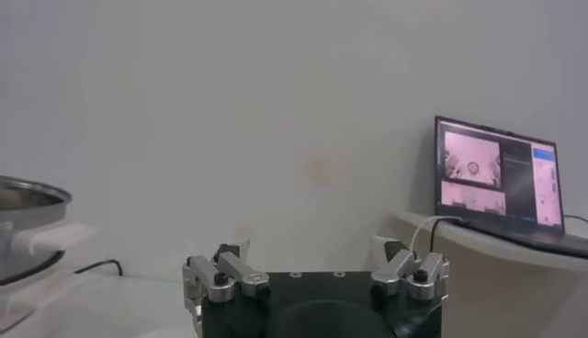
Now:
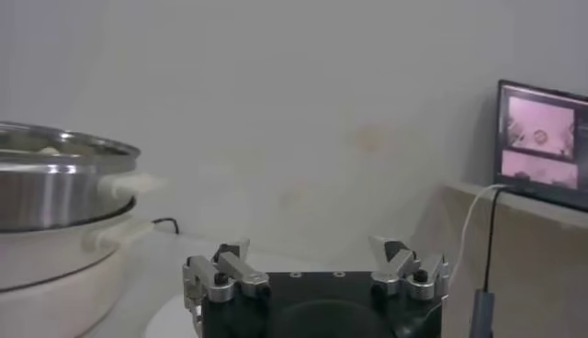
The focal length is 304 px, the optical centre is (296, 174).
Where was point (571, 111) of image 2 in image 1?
[497, 144]
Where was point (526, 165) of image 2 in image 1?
[462, 195]
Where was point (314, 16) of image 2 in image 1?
[263, 55]
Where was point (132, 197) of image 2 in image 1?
[57, 250]
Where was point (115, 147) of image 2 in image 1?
[43, 191]
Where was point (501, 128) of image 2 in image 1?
[439, 160]
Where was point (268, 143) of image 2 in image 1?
[219, 178]
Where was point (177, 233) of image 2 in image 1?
[121, 275]
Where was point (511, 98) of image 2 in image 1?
[446, 133]
